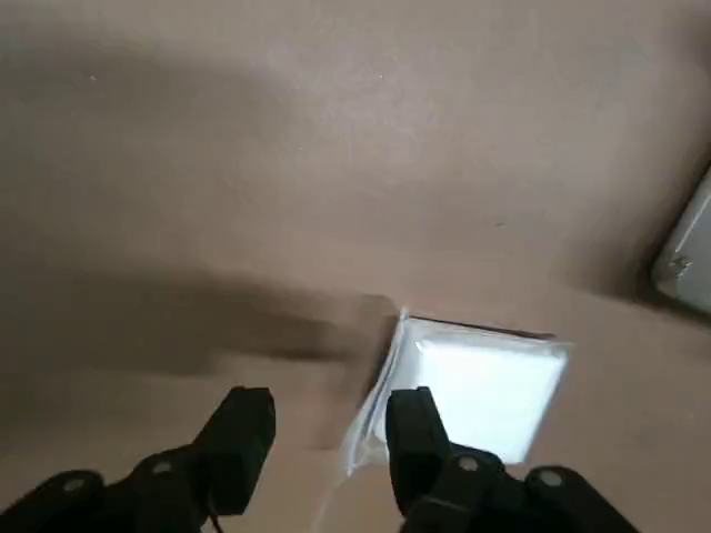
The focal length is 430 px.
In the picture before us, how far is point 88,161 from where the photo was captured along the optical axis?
0.513 feet

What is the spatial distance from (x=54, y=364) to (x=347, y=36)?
0.18 m

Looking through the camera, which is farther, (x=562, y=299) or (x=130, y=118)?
(x=562, y=299)

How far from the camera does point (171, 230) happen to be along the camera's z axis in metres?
0.17

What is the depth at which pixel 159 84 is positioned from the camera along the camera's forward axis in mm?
154

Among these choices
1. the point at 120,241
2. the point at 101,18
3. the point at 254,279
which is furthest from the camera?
the point at 254,279

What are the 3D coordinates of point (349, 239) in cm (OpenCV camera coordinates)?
(-0.4, -1.4, 19.5)

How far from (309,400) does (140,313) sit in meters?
0.09

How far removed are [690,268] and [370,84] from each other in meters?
0.19

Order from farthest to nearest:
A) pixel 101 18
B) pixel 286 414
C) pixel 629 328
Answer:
1. pixel 629 328
2. pixel 286 414
3. pixel 101 18

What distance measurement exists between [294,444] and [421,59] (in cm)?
19.6

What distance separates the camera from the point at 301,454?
23.2 cm

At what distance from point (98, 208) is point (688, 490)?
464 millimetres

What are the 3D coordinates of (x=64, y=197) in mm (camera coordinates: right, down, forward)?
(-109, -28, 159)

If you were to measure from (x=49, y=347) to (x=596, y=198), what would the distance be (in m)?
0.27

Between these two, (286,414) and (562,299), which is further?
(562,299)

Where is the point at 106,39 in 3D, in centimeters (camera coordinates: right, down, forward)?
(-8.6, -7.9, 14.5)

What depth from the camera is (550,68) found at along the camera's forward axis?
0.627 feet

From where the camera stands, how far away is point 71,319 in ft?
0.57

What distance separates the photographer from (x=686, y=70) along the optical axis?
210mm

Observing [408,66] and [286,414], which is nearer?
[408,66]

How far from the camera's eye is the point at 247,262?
0.19 meters

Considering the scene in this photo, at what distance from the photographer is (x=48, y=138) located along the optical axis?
15.1cm
